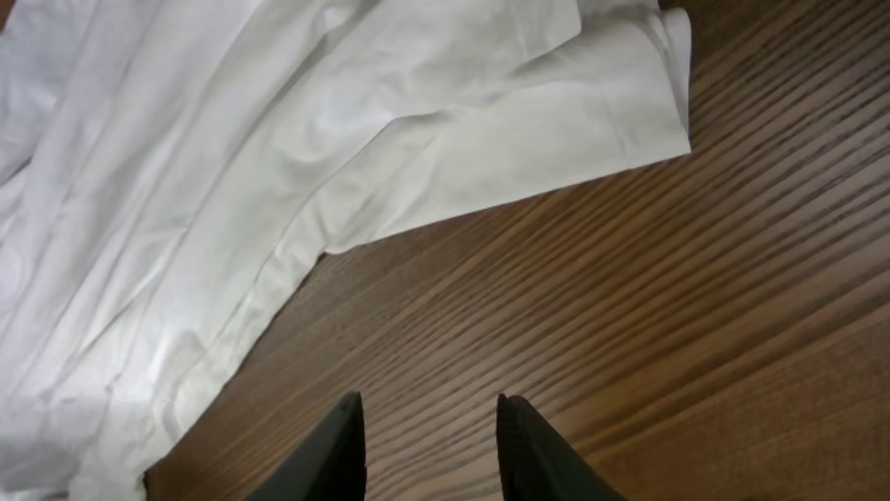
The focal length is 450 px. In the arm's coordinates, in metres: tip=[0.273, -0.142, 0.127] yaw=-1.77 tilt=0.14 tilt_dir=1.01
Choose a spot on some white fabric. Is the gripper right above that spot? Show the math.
White fabric: at (257, 131)
Going straight down, the gripper lands at: (479, 216)
Gap right in the picture ≈ -0.111 m
Gap up in the picture ≈ 0.039 m
Picture right, in the arm's axes = (cos(yaw), sin(yaw)) = (cos(-1.77), sin(-1.77)) = (-0.198, -0.980)
Picture up, in the arm's axes = (-sin(yaw), cos(yaw)) = (0.980, -0.198)
Move = gap right * picture right + gap up * picture up = -0.111 * (-0.198, -0.980) + 0.039 * (0.980, -0.198) = (0.060, 0.101) m
Goal = tip + move = (0.273, -0.142) + (0.060, 0.101) = (0.333, -0.041) m
Length of the move = sqrt(0.060^2 + 0.101^2) = 0.117 m
Lined up (within 0.02 m)? 0.117 >= 0.02, so no
